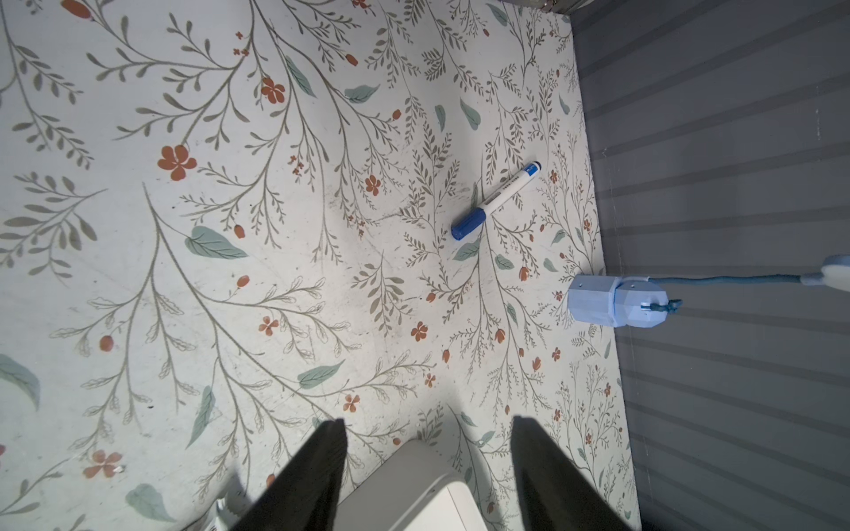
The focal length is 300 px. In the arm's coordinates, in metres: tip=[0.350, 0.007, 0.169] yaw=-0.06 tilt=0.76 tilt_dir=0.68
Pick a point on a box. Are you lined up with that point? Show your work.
Box: at (413, 487)
Going straight down, the gripper lands at: (305, 341)
Offset right in the image ≈ 0.067 m
Offset up in the image ≈ -0.103 m
Image right, in the arm's axes = (cos(yaw), sin(yaw)) = (cos(-0.06), sin(-0.06)) = (0.998, -0.060)
Image up, in the arm's axes = (-sin(yaw), cos(yaw)) = (0.060, 0.998)
Move = offset right * image right + offset up * image up = 0.067 * (0.998, -0.060) + (-0.103) * (0.060, 0.998) = (0.061, -0.107) m
New position = tip + move = (0.350, 0.007) + (0.061, -0.107) = (0.411, -0.100) m
Distance to move = sqrt(0.061^2 + (-0.107)^2) = 0.123 m
Lined up (within 0.02 m)? 0.123 >= 0.02, so no
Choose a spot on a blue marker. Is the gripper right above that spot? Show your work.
Blue marker: at (495, 202)
Going straight down, the gripper lands at: (305, 341)
Offset right in the image ≈ 0.179 m
Offset up in the image ≈ 0.112 m
Image right, in the arm's axes = (cos(yaw), sin(yaw)) = (cos(-0.06), sin(-0.06)) = (0.998, -0.060)
Image up, in the arm's axes = (-sin(yaw), cos(yaw)) = (0.060, 0.998)
Move = offset right * image right + offset up * image up = 0.179 * (0.998, -0.060) + 0.112 * (0.060, 0.998) = (0.185, 0.101) m
New position = tip + move = (0.350, 0.007) + (0.185, 0.101) = (0.535, 0.108) m
Distance to move = sqrt(0.185^2 + 0.101^2) = 0.211 m
Lined up (within 0.02 m)? 0.211 >= 0.02, so no
